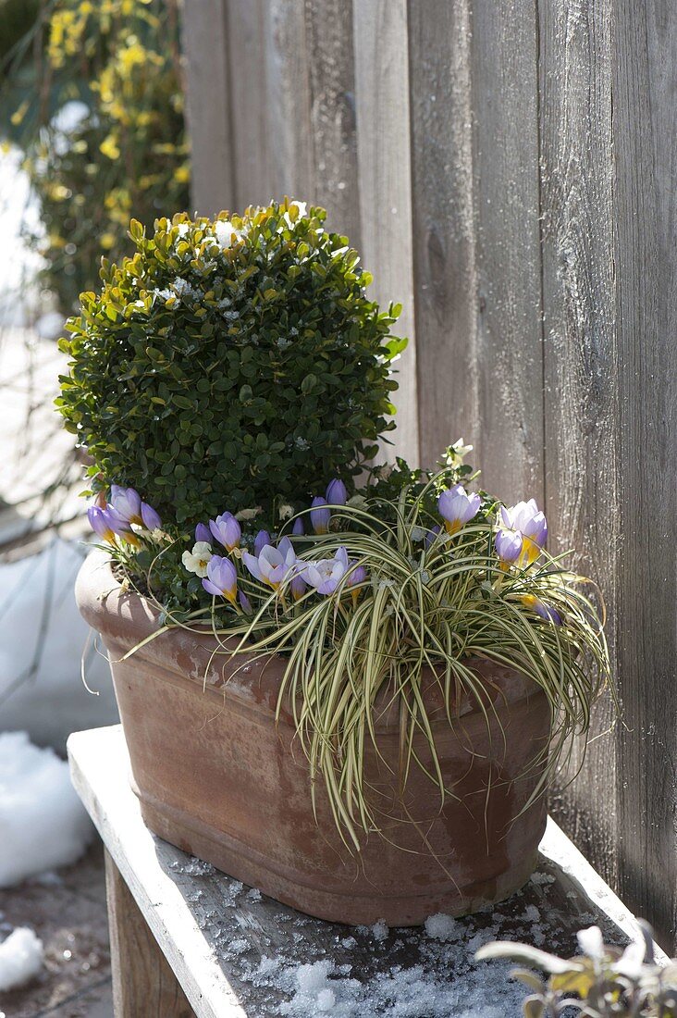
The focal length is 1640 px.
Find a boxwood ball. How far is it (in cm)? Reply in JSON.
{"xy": [231, 365], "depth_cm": 150.5}
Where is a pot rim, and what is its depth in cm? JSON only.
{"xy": [251, 667], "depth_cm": 139.5}
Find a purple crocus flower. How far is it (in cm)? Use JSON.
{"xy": [526, 528], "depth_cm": 146.9}
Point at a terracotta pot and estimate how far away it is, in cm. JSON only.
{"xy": [268, 781], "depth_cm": 142.8}
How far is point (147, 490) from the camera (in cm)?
155.4
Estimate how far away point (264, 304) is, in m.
1.517
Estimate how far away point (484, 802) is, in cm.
141.2
